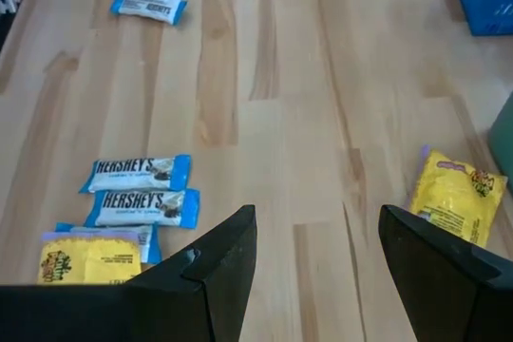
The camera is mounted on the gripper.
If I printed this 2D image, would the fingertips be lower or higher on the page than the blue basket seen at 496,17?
Lower
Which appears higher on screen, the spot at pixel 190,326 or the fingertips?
The fingertips
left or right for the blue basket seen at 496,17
right
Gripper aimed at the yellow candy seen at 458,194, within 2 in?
No
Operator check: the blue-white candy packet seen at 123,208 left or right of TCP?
left
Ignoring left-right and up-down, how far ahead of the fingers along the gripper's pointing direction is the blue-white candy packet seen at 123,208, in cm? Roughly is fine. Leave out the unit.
13
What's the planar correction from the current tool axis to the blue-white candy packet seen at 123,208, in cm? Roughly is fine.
left 16 and down 6
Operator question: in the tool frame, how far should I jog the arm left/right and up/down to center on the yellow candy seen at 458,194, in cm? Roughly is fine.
right 11 and down 5
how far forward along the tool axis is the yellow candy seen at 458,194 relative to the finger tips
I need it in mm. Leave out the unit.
122
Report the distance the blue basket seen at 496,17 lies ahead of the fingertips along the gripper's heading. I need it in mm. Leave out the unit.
237
